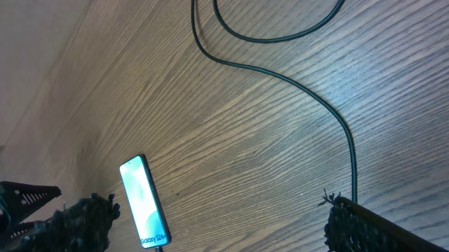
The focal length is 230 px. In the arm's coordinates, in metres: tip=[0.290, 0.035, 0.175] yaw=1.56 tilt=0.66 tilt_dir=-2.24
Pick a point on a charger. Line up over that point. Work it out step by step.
Charger: at (281, 77)
Where the gripper would land: (310, 150)
Offset right in the picture: about -0.033 m
Offset up in the picture: about 0.084 m
Picture right, in the arm's axes = (cos(yaw), sin(yaw)) = (cos(1.56), sin(1.56)) = (0.011, 1.000)
Picture up, in the arm's axes = (-sin(yaw), cos(yaw)) = (-1.000, 0.011)
Move = offset right * picture right + offset up * picture up = -0.033 * (0.011, 1.000) + 0.084 * (-1.000, 0.011) = (-0.084, -0.032) m
Target = tip + move = (0.290, 0.035) + (-0.084, -0.032) = (0.206, 0.003) m
Length of the move = sqrt((-0.084)^2 + (-0.032)^2) = 0.090 m
Lined up before the move (within 0.02 m)? 0.090 >= 0.02, so no
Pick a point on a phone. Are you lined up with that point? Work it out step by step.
Phone: at (144, 203)
Where the gripper would land: (310, 150)
Offset right in the picture: about -0.273 m
Offset up in the picture: about -0.118 m
Picture right, in the arm's axes = (cos(yaw), sin(yaw)) = (cos(1.56), sin(1.56)) = (0.011, 1.000)
Picture up, in the arm's axes = (-sin(yaw), cos(yaw)) = (-1.000, 0.011)
Move = offset right * picture right + offset up * picture up = -0.273 * (0.011, 1.000) + (-0.118) * (-1.000, 0.011) = (0.115, -0.274) m
Target = tip + move = (0.290, 0.035) + (0.115, -0.274) = (0.405, -0.239) m
Length of the move = sqrt(0.115^2 + (-0.274)^2) = 0.297 m
Lined up (within 0.02 m)? 0.297 >= 0.02, so no
